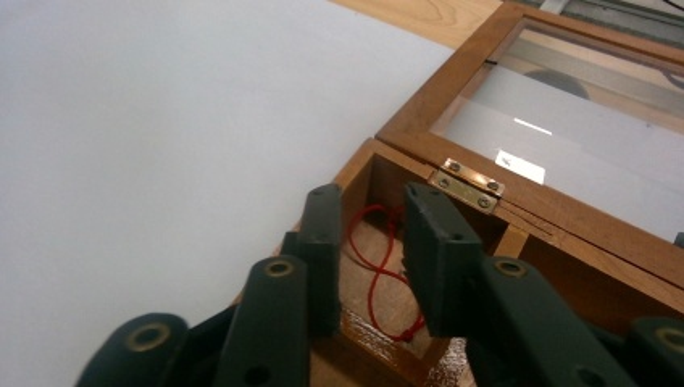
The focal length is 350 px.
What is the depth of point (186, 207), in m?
0.191
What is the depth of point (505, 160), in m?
0.194
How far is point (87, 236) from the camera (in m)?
0.184
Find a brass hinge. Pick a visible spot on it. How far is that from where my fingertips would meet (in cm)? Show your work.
Where the fingertips would meet: at (369, 213), depth ≈ 11.2 cm
Brass hinge: at (458, 181), depth ≈ 13.1 cm
Forward = object depth − fingertip depth = 13.1 − 11.2 = 1.9 cm
Right of the fingertips ≈ 3.5 cm
Down from the fingertips ≈ -1.1 cm
Straight-line distance = √(forward² + right² + down²) = √(1.9² + 3.5² + (-1.1)²) = 4.1 cm
